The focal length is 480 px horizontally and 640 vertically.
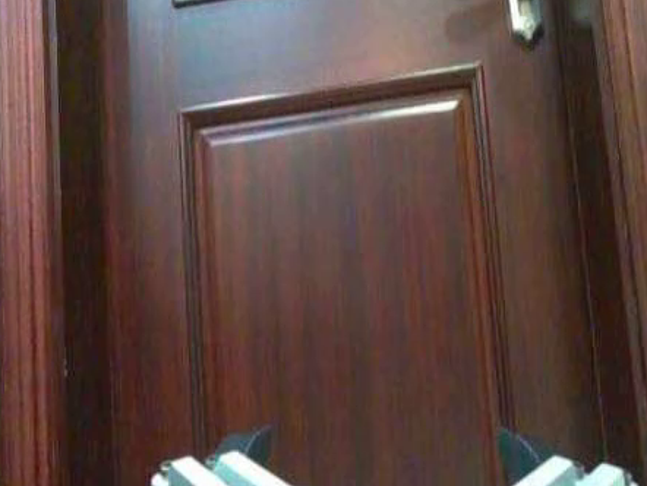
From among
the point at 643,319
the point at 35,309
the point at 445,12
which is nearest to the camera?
the point at 643,319

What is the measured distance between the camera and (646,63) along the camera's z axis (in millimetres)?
566

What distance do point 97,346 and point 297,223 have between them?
314mm

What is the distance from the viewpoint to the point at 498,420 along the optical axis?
653 mm

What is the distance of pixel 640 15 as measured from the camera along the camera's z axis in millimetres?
574

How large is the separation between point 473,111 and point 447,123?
0.137 feet

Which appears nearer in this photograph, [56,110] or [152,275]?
[56,110]

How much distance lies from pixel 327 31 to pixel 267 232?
0.252m

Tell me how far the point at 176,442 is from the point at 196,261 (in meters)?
0.202

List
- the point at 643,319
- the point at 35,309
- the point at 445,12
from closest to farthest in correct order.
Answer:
the point at 643,319
the point at 35,309
the point at 445,12

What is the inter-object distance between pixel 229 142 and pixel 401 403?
39.4 centimetres

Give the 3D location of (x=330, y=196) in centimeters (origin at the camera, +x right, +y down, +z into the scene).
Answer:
(1.2, -5.2, 72.4)

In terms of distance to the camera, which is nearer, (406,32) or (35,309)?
(35,309)

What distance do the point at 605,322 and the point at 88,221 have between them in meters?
0.724

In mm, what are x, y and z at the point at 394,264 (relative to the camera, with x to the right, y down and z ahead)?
(107, 24, 700)

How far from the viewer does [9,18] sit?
683 millimetres

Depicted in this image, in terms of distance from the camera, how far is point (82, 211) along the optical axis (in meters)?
0.700

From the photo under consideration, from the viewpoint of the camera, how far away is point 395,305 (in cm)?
69.2

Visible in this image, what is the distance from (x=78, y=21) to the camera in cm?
73.7

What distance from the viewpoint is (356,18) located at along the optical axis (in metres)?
0.751

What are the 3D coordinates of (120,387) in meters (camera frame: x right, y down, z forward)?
(-0.297, 0.161, 0.719)

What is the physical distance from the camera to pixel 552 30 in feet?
2.303

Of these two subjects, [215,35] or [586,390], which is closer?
[586,390]
